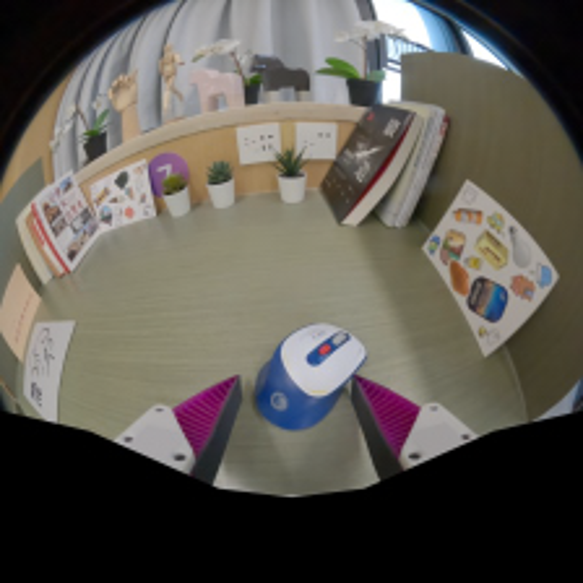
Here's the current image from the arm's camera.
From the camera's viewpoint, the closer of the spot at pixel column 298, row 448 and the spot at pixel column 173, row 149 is the spot at pixel column 298, row 448.
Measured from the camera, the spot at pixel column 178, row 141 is 36.0 centimeters away.
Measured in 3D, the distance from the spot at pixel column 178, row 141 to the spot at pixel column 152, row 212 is 18.1 centimeters.
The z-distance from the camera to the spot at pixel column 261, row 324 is 24.7 centimeters.
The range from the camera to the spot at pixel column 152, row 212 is 44.7 centimeters.
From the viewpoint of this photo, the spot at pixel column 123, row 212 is 43.0 centimeters away.
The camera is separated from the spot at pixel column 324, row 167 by 45.1 centimeters.
